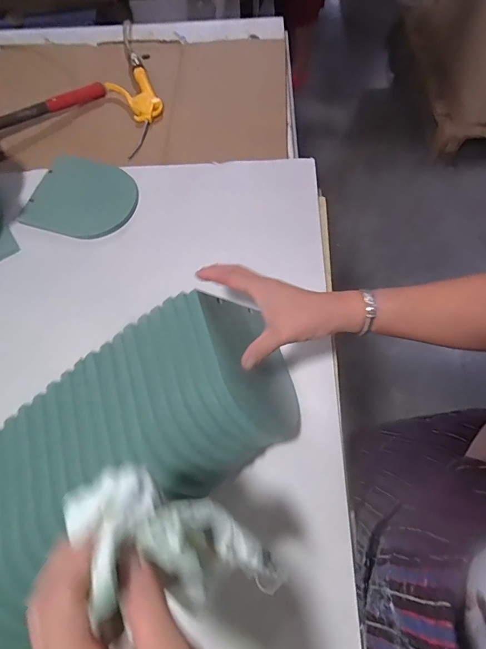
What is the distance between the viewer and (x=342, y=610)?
16.25 inches

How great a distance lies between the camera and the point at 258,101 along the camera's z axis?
74.7 cm

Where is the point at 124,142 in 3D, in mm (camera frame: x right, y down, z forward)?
(-221, -341, 718)

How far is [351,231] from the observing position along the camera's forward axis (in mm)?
1964

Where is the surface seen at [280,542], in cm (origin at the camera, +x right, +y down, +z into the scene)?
(4.2, 24.5, 43.2)

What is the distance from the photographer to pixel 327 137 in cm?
198.2

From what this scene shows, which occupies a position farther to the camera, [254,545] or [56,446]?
[56,446]

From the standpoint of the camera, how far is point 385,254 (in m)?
1.956

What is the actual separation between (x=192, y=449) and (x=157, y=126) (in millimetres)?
625

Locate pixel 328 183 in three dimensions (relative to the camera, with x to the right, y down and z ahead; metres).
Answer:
(0.437, -0.717, 1.949)

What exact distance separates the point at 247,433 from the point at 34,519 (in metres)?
0.204

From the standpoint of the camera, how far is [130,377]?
387 millimetres

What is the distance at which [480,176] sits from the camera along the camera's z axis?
1885mm

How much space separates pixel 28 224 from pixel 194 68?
0.465 m

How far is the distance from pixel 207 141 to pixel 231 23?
1.278ft

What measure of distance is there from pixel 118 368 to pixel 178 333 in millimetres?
71

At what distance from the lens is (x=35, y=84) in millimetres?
843

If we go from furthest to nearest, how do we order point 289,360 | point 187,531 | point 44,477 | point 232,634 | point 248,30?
1. point 248,30
2. point 289,360
3. point 232,634
4. point 44,477
5. point 187,531

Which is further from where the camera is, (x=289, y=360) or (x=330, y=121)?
(x=330, y=121)

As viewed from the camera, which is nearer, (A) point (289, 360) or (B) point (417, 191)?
(A) point (289, 360)

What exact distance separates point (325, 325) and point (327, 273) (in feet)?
0.683

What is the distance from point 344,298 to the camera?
390mm

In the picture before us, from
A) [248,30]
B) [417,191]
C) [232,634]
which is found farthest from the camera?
[417,191]
